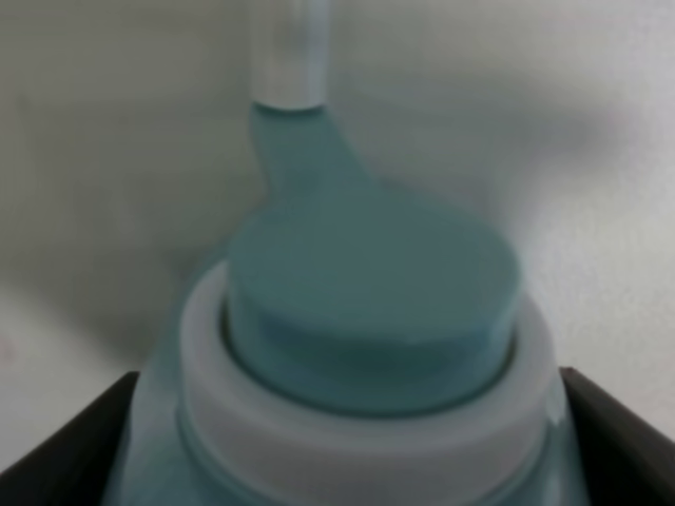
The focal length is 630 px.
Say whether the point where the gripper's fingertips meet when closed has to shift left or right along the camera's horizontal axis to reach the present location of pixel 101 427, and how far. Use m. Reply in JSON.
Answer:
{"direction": "left", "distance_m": 0.044}

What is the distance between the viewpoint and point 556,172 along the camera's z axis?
111 millimetres

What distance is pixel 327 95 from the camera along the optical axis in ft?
0.35

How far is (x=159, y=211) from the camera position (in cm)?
12.1

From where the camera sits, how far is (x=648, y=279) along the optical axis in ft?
0.39

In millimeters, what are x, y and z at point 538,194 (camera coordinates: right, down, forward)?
(36, -11, 113)

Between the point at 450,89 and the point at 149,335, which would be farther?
the point at 149,335

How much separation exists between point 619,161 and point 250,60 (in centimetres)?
6.4

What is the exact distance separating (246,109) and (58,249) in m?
0.05

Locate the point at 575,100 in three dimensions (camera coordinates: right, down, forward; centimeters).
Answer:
(3.9, -2.5, 10.4)

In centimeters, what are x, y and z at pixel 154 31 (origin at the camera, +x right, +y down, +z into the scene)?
(-2.9, -3.7, 10.4)

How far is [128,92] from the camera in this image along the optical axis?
10.9 centimetres

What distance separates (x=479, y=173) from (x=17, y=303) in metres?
0.10

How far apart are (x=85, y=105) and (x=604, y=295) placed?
3.98 inches

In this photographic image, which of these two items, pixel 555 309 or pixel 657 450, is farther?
pixel 555 309

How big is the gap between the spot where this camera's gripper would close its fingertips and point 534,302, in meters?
0.04

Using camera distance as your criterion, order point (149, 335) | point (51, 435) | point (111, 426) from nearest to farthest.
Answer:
point (51, 435) → point (111, 426) → point (149, 335)

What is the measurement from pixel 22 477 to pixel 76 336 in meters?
0.06

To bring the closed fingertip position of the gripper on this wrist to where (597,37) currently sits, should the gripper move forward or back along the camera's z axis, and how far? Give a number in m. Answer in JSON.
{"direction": "back", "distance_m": 0.020}

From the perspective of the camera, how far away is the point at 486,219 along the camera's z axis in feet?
0.38

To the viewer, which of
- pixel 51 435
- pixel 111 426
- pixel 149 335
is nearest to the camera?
pixel 51 435

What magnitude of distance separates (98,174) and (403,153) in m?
0.06

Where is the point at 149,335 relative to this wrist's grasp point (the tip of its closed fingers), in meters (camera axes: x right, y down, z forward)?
(-0.044, -0.014, 0.017)

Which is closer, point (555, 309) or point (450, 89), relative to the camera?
point (450, 89)

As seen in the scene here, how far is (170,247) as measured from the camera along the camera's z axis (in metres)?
0.12

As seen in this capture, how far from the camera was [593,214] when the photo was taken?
0.11 m

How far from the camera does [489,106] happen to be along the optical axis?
0.11 metres
